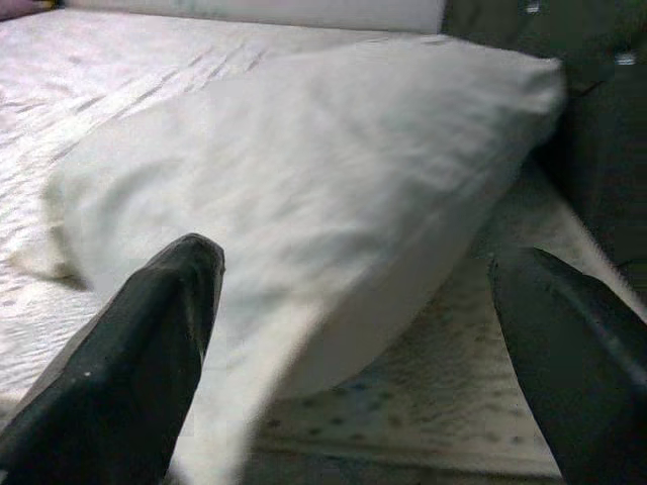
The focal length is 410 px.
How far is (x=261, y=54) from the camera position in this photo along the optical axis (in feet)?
3.359

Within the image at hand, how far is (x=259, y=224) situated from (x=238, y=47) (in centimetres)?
98.7

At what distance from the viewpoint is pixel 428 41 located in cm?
46.8

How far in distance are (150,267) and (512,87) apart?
0.463m

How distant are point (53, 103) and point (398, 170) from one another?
27.45 inches

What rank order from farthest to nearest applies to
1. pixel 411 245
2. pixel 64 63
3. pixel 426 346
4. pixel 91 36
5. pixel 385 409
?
1. pixel 91 36
2. pixel 64 63
3. pixel 426 346
4. pixel 385 409
5. pixel 411 245

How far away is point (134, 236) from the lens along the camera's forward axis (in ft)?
0.821

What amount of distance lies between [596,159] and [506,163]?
144 millimetres

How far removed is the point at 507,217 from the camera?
47.3 centimetres

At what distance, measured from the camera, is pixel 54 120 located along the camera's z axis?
645 millimetres

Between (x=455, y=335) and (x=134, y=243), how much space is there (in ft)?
0.824

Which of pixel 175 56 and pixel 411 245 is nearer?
pixel 411 245

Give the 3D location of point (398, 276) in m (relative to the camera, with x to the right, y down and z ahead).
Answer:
(0.042, 0.022, 0.231)

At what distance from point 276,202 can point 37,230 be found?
0.333 meters

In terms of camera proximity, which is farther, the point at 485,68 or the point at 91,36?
the point at 91,36

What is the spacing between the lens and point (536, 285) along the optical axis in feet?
0.269

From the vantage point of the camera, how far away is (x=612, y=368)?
6.2 centimetres

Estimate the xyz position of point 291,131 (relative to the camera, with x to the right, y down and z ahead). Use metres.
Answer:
(-0.021, -0.070, 0.273)

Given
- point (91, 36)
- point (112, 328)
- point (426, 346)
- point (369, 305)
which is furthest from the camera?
point (91, 36)

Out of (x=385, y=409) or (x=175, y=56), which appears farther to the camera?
(x=175, y=56)

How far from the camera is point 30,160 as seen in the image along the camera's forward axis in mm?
541

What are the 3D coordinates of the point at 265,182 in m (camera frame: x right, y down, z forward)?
(-0.034, -0.031, 0.236)

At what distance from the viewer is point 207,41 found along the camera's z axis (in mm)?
1089
